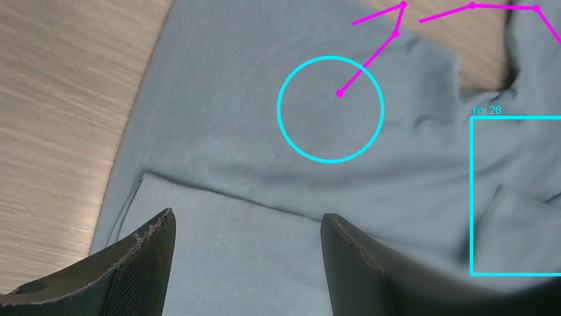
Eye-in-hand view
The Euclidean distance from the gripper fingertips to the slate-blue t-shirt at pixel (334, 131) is 21.3 cm.
